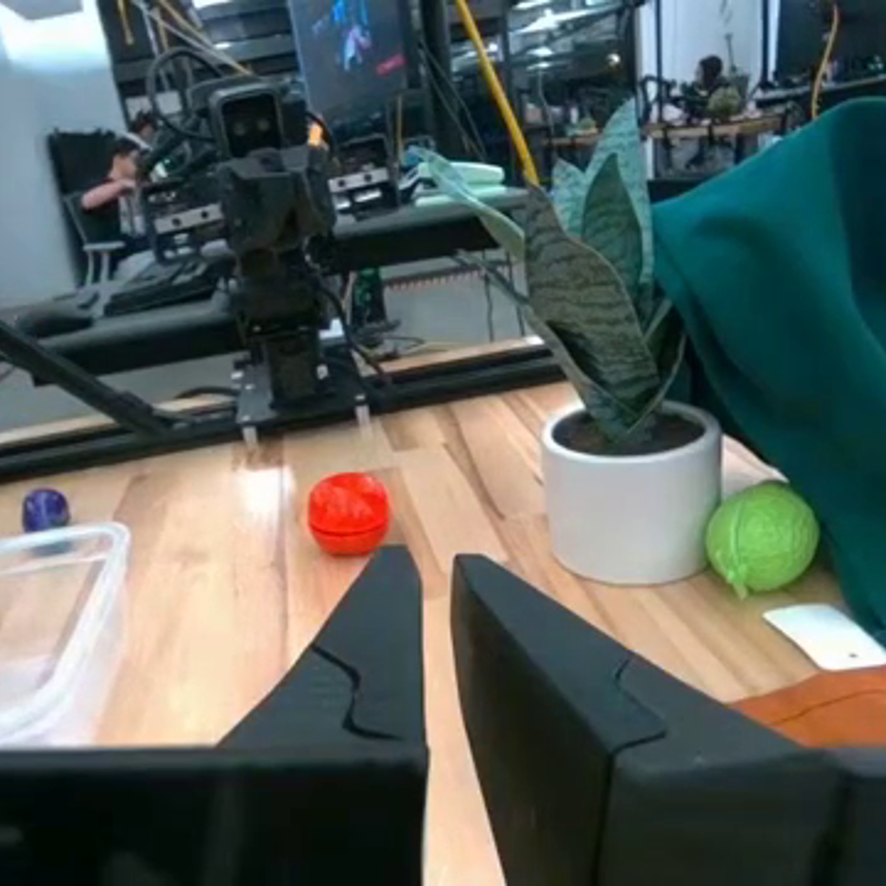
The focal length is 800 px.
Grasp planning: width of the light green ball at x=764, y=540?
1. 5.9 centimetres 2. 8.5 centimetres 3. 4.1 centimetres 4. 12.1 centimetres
1. 5.9 centimetres
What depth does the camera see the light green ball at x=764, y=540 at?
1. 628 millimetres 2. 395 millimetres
2. 395 millimetres
